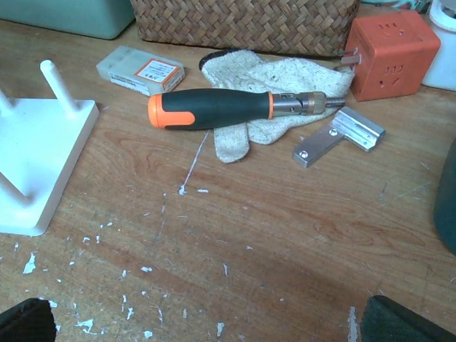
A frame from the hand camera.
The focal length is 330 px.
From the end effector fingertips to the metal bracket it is 0.268 meters.
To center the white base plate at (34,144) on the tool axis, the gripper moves 0.177 meters left and 0.029 meters down.
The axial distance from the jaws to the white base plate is 0.248 meters.
